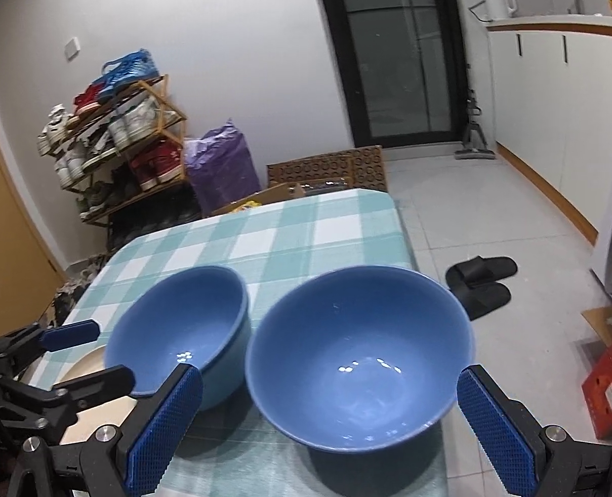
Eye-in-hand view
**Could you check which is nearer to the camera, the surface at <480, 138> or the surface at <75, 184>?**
the surface at <75, 184>

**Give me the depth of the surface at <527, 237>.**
101.3 centimeters

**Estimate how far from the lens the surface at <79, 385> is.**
12.4 centimeters

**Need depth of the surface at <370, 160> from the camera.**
123.2 centimeters

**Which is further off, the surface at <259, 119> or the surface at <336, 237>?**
the surface at <259, 119>

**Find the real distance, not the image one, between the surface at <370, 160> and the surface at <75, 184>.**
138.4 centimeters

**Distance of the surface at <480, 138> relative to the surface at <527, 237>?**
93.0 centimeters

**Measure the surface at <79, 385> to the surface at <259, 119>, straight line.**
126.3 centimeters

